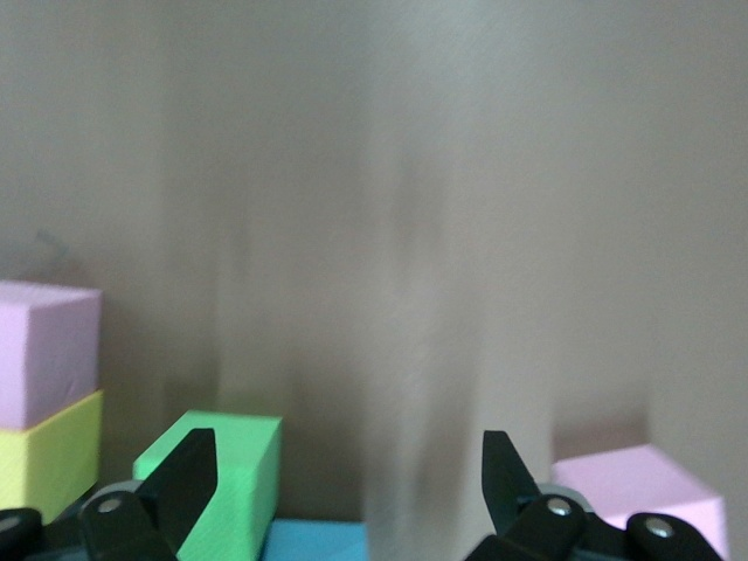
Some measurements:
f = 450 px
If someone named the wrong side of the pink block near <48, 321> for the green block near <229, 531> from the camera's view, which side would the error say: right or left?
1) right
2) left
2)
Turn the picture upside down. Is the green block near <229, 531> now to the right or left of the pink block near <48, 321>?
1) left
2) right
1)
